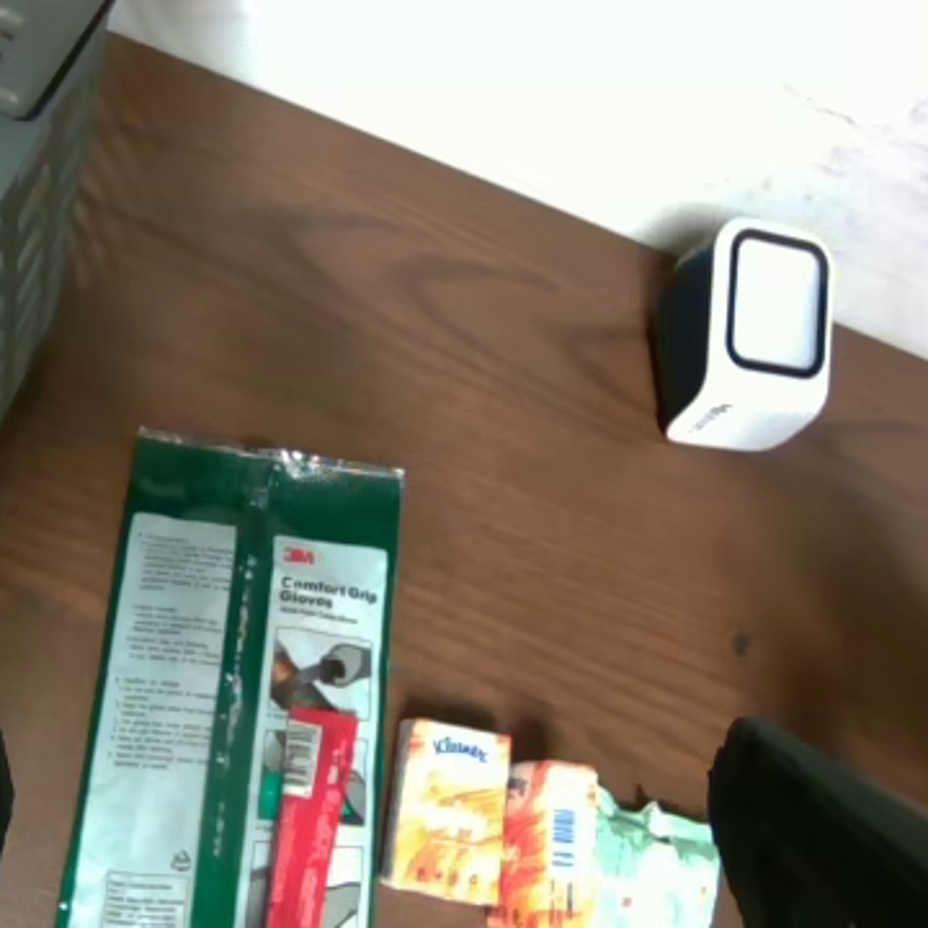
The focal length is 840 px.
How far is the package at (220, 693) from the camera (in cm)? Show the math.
Physical span ≈ 13.3 cm
Edge pixels: (99, 677), (380, 716)
Apparent span = √((380 − 99)² + (716 − 677)²) = 284 px
Depth = focal length × physical span ÷ apparent span = 840 × 13.3 ÷ 284 = 39.3 cm
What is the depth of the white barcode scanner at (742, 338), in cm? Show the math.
Physical span ≈ 14.1 cm
Edge pixels: (742, 220), (742, 449)
Apparent span = 449 − 220 = 229 px
Depth = focal length × physical span ÷ apparent span = 840 × 14.1 ÷ 229 = 51.7 cm
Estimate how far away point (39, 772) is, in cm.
36.3
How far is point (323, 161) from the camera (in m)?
0.535
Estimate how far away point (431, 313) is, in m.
0.515
